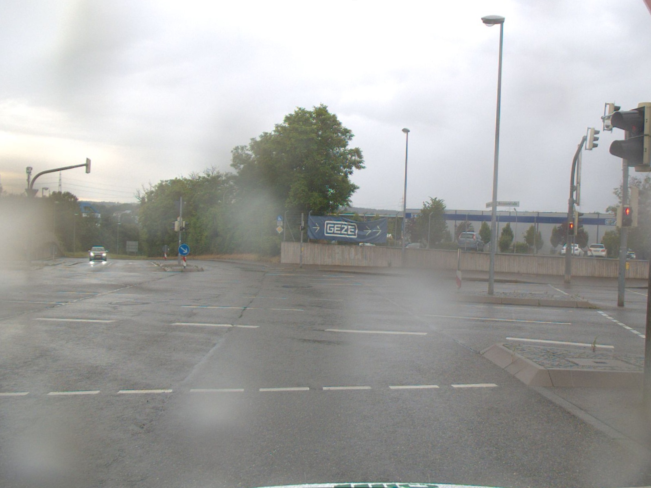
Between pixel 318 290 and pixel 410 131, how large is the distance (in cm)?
1967

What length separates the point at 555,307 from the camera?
56.0 ft

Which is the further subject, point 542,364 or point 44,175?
point 44,175

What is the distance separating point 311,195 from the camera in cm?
4837

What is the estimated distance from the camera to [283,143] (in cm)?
4904

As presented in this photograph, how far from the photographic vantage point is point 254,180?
61.5 meters

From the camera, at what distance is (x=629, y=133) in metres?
6.40

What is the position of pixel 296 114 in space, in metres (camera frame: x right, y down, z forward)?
(-2.08, -8.99, 47.99)

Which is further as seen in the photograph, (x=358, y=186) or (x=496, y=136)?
(x=358, y=186)

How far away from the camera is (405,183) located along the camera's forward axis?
128 ft

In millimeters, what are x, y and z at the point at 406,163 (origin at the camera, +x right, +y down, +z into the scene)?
(4865, -4591, 39171)

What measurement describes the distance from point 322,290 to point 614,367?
14346 mm

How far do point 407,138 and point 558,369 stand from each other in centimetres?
3242

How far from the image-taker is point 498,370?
7818 mm

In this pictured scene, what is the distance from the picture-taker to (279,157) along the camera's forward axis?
50135 mm

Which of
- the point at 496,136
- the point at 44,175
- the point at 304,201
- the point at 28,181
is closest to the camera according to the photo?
the point at 496,136

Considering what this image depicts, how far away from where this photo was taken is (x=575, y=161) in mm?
30431

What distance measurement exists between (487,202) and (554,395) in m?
14.3

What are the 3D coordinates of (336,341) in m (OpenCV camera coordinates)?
(0.18, 1.44, 10.18)

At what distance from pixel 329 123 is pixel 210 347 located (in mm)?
40206

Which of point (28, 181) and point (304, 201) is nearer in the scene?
point (28, 181)

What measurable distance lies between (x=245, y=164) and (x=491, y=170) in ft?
138

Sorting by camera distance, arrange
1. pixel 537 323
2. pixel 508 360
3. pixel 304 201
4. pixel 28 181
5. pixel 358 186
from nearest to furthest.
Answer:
pixel 508 360
pixel 537 323
pixel 28 181
pixel 358 186
pixel 304 201
